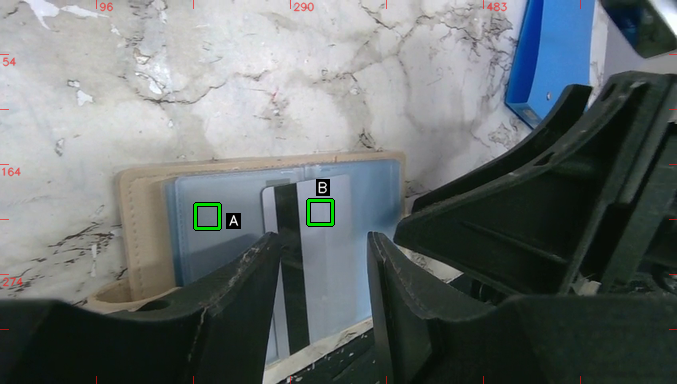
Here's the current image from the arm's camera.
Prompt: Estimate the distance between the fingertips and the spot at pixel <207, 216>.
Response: approximately 5cm

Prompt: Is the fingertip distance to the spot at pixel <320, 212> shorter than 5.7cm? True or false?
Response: true

